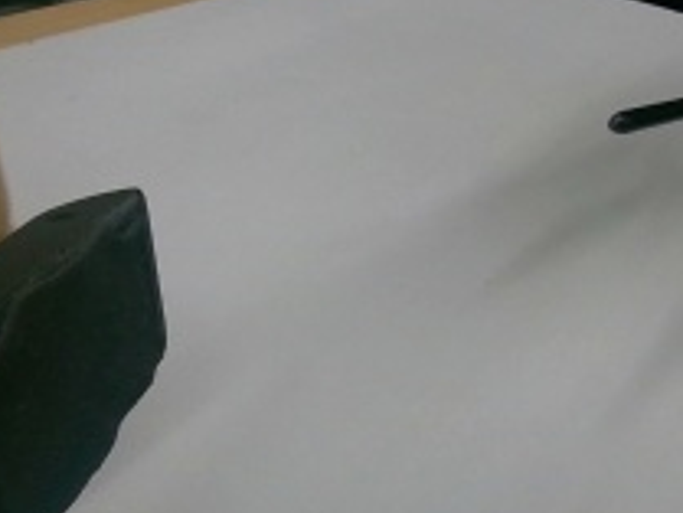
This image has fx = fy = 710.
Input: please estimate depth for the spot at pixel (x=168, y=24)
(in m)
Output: approx. 0.472 m
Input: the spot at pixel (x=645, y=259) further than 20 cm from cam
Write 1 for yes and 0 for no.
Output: 1
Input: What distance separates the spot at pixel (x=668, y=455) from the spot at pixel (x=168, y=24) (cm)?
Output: approx. 39.8 cm
